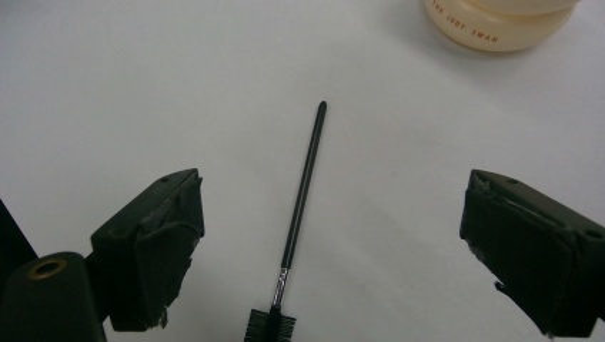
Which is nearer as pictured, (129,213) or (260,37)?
(129,213)

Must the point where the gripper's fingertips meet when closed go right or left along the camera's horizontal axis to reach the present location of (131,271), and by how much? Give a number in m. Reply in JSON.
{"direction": "left", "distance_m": 0.044}

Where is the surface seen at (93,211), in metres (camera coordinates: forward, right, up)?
(0.200, -0.135, -0.026)

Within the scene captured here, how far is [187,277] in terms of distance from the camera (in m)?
0.18

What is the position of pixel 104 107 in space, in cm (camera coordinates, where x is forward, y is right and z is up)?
(22.8, -14.5, 4.8)

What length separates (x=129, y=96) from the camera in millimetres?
230

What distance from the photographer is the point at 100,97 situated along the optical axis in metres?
0.23

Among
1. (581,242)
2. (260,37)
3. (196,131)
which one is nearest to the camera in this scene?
(581,242)

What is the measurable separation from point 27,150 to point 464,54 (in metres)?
0.32

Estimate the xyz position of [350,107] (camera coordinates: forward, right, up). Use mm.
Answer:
(218, 35, 45)

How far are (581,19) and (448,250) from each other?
215 mm

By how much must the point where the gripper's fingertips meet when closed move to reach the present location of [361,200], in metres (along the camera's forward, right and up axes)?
(0.082, 0.029, -0.010)

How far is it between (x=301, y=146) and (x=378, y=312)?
0.367ft

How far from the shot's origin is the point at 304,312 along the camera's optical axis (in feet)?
0.57

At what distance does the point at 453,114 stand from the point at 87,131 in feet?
0.85

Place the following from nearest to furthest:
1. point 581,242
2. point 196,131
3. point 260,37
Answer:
point 581,242 < point 196,131 < point 260,37

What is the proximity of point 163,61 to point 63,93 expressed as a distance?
3.08 inches

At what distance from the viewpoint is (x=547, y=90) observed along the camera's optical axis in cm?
21.6

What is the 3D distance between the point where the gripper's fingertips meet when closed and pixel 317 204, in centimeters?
8.3

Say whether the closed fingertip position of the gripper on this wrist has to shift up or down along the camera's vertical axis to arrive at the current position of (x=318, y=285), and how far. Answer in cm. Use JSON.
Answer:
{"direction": "down", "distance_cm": 5.7}

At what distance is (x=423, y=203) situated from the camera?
0.19m

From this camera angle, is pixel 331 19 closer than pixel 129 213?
No

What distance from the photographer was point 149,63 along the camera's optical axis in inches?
9.48

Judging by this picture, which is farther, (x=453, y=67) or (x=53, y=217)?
(x=453, y=67)

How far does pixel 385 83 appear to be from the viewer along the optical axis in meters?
0.22

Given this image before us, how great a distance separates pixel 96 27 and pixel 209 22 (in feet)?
0.31

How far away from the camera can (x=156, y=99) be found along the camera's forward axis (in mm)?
229
